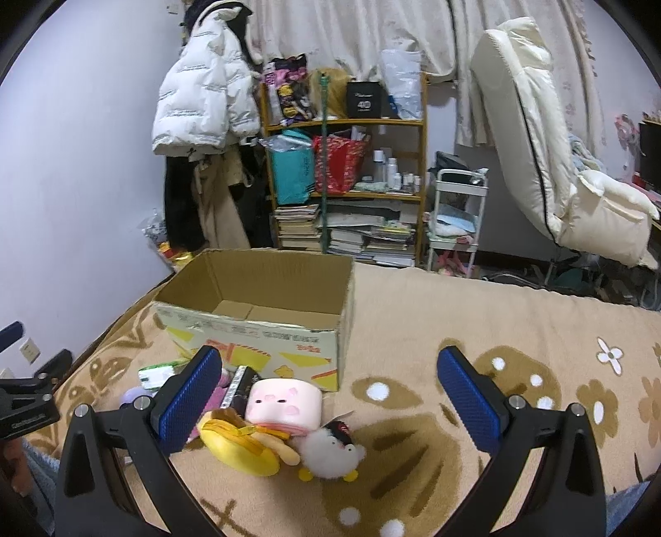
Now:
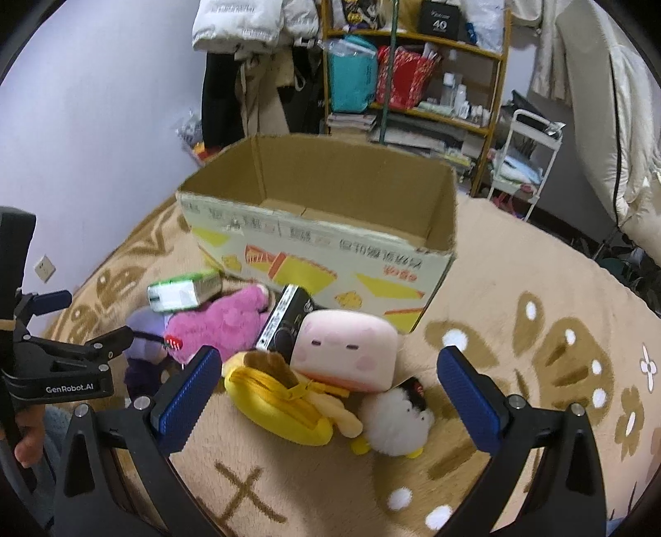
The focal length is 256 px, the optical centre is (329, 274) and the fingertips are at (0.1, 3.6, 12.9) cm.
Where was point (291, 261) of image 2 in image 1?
[238, 348]
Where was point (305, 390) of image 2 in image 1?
[250, 430]
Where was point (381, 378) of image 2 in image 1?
[307, 421]
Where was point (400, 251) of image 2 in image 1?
[301, 333]
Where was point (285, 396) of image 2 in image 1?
[236, 432]
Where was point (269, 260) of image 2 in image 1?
[223, 349]
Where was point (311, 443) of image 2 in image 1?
[265, 473]
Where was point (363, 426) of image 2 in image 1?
[300, 456]
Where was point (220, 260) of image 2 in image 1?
[190, 351]
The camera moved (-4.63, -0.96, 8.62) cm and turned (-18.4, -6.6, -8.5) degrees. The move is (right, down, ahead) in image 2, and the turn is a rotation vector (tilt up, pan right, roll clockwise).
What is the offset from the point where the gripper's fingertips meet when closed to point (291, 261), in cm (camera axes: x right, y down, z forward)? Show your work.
Match in image 1: (238, 348)
Lens distortion: too large to triangulate
Estimated depth: about 21.2 cm
Right of the camera = (x - centre x) * depth / focal length = (291 - 329) * 21.2 / 256 = -3.1 cm
Down from the camera = (y - centre y) * depth / focal length = (261 - 274) * 21.2 / 256 = -1.1 cm
Offset = (right, down, depth) - fingertips = (-3.1, -1.1, 21.2) - (0.1, 3.6, 12.9) = (-3.2, -4.7, 8.3) cm
Between the fingers? no
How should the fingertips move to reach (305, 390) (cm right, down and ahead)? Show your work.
Match in image 1: (250, 430)
Lens distortion: too large to triangulate
Estimated depth: about 14.6 cm
Right of the camera: about -1.5 cm
Down from the camera: about 7.2 cm
Offset = (right, down, depth) - fingertips = (-1.5, 7.2, 14.6) - (0.1, 3.6, 12.9) = (-1.6, 3.6, 1.7) cm
Between the fingers? no
